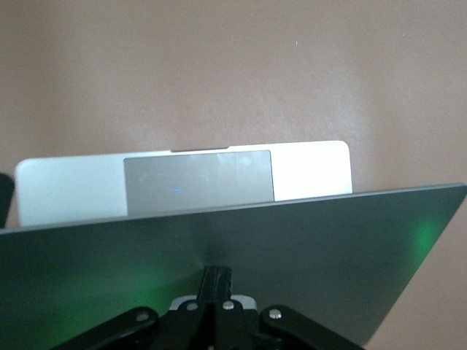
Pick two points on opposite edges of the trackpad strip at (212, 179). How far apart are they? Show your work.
Physical size ≈ 13.4 cm
Opposite edges: (126, 187), (272, 174)
Apparent size = √((272 − 126)² + (187 − 174)²) = 147 px
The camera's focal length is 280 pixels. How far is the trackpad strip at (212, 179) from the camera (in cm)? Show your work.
Depth = focal length × physical size ÷ apparent size = 280 × 13.4 ÷ 147 = 25.5 cm
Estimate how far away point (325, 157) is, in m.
0.286
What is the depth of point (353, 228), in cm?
19.4
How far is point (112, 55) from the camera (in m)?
0.255
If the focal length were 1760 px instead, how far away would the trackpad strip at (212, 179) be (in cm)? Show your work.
Depth = focal length × physical size ÷ apparent size = 1760 × 13.4 ÷ 147 = 160.4 cm
